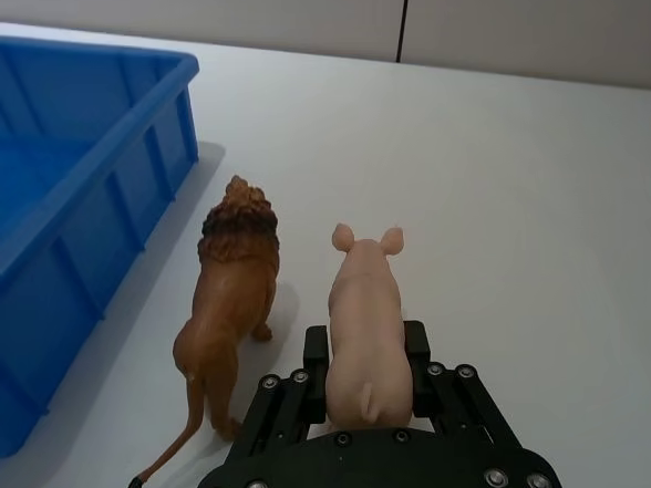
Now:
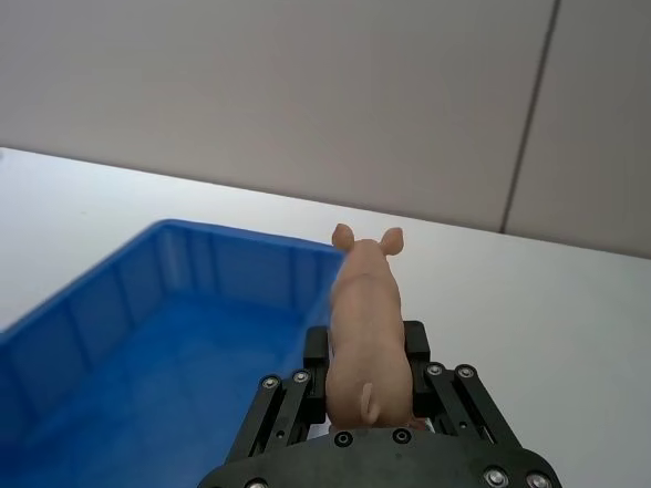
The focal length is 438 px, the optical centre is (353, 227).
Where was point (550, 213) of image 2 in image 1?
[448, 34]
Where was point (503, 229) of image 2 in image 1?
[398, 58]
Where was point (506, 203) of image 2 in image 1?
[400, 26]
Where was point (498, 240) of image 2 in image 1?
[391, 71]
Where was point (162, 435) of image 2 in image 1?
out of view
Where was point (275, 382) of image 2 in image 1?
on the gripper
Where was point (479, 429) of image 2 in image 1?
on the gripper
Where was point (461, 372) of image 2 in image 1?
on the gripper
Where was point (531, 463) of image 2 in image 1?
on the gripper
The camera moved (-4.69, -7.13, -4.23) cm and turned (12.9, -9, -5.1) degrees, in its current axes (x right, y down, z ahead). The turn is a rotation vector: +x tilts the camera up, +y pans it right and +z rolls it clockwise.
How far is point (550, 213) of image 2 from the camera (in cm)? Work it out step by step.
Same point in image 1: (448, 34)
Lens distortion: small
With the camera's turn undone = (448, 34) rotated by (-12.9, 9, 5.1) degrees = (527, 148)
Shift in y = 148 − 213 = -65 px
Pixels from centre = 148 − 227 = -79 px
Depth = (focal length × move down − pixels from centre × move ahead) / shift = (438 × (-7.13) − (-79) × (-4.23)) / (-65) = (-3122.94 − 334.17) / (-65) = -3457.11 / (-65) = 53.2 cm
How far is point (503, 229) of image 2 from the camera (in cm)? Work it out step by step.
Same point in image 1: (398, 58)
Lens distortion: small
With the camera's turn undone = (398, 58) rotated by (-12.9, 9, 5.1) degrees = (475, 168)
Shift in y = 168 − 229 = -61 px
Pixels from centre = 168 − 227 = -59 px
Depth = (focal length × move down − pixels from centre × move ahead) / shift = (438 × (-7.13) − (-59) × (-4.23)) / (-61) = (-3122.94 − 249.57) / (-61) = -3372.51 / (-61) = 55.3 cm
